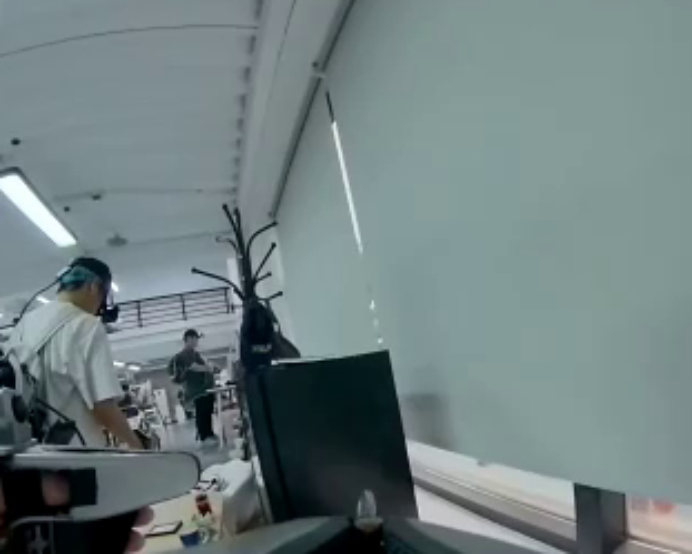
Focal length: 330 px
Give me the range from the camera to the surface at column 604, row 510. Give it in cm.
51.0 centimetres.
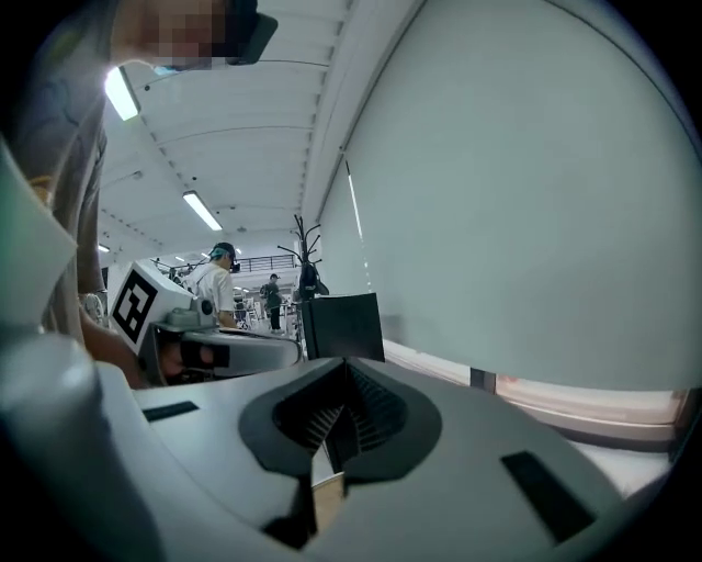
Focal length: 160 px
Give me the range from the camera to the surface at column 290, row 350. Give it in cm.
14.3 centimetres.
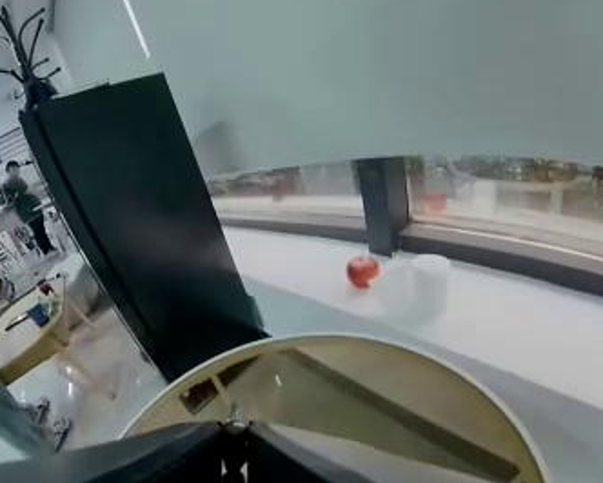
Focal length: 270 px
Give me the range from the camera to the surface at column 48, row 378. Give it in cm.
109.7 centimetres.
